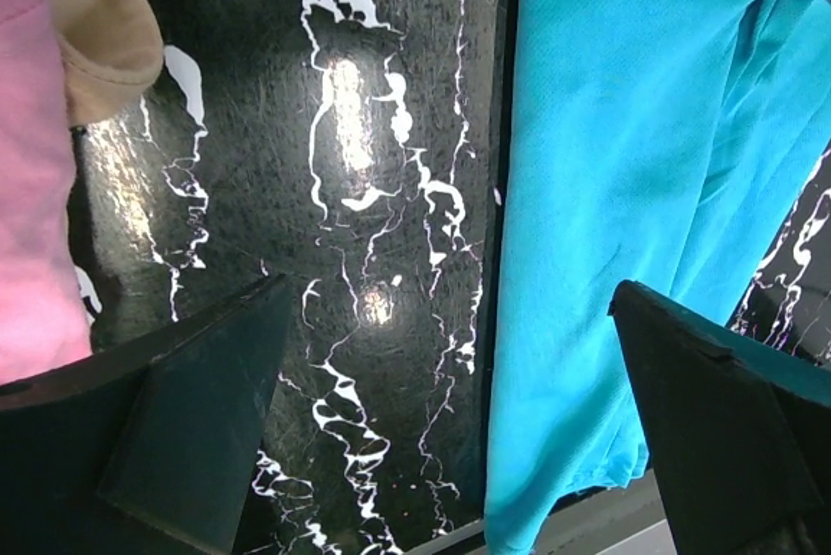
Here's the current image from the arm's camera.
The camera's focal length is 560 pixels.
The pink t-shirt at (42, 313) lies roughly 0.115 m from the fingertips.
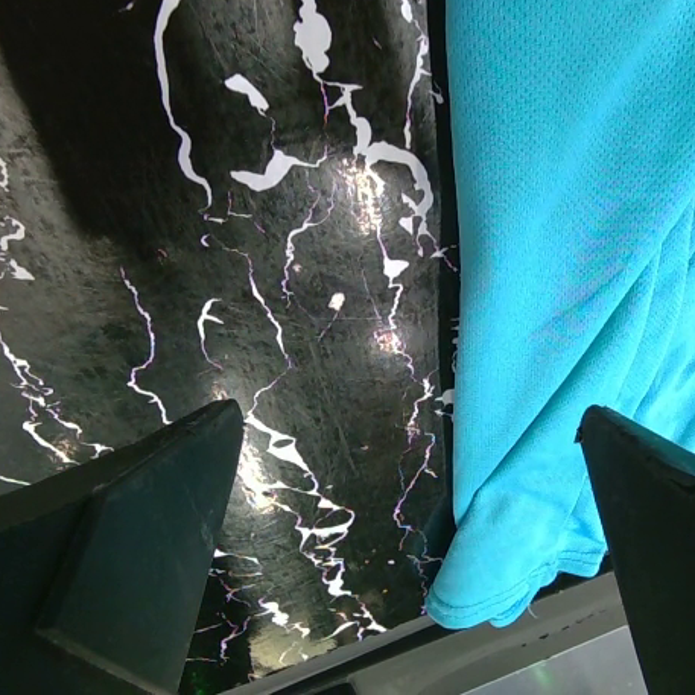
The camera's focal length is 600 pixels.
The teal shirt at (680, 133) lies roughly 0.103 m from the fingertips.
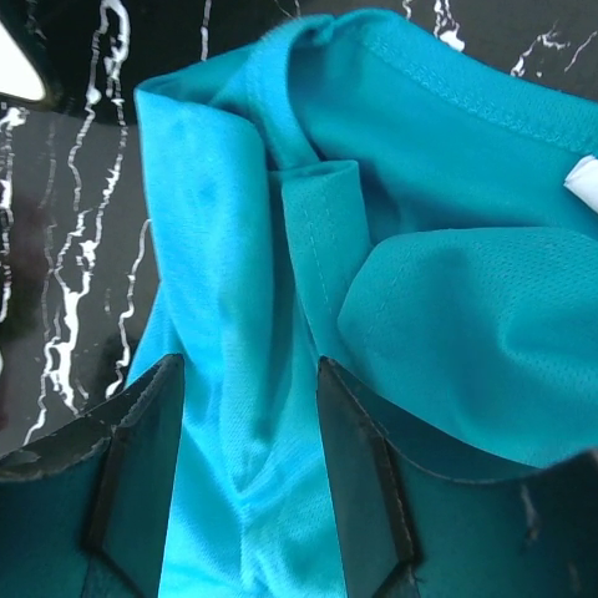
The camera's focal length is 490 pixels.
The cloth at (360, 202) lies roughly 0.061 m from the fingertips.
